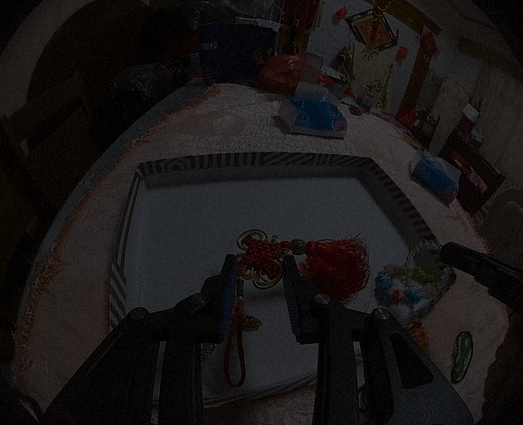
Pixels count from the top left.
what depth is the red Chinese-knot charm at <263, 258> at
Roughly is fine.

Roughly 127 mm.

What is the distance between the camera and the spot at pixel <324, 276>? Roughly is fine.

Roughly 150 mm.

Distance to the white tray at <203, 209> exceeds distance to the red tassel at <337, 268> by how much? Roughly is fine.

Roughly 57 mm.

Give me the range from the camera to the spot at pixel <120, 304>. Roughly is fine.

Roughly 108 mm.

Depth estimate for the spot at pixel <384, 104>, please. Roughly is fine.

Roughly 2198 mm.

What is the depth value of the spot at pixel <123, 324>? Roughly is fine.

Roughly 56 mm.

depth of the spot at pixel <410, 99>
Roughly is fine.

Roughly 2164 mm.

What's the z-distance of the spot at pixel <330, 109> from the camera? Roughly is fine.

Roughly 368 mm.

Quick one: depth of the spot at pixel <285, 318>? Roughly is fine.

Roughly 144 mm.

